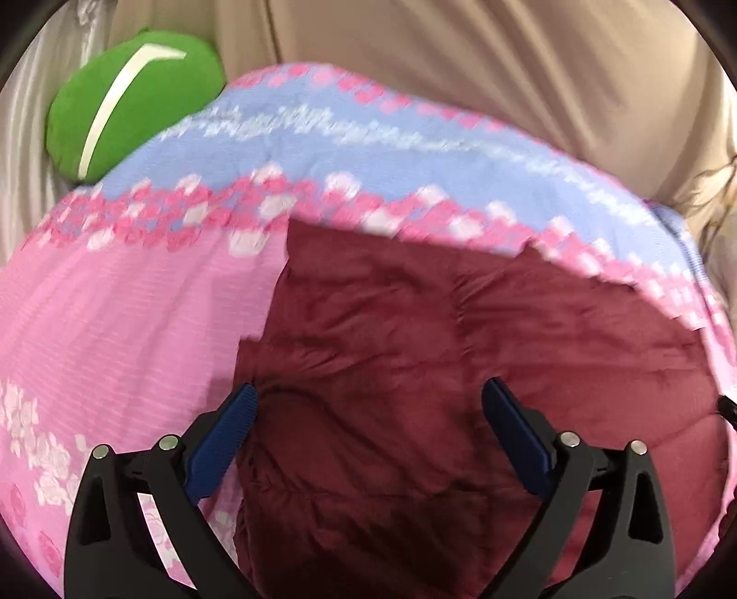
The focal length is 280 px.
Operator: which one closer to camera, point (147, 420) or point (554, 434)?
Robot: point (554, 434)
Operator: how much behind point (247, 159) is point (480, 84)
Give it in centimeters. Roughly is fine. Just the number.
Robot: 6
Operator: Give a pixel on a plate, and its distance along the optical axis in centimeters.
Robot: not found
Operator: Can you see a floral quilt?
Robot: yes
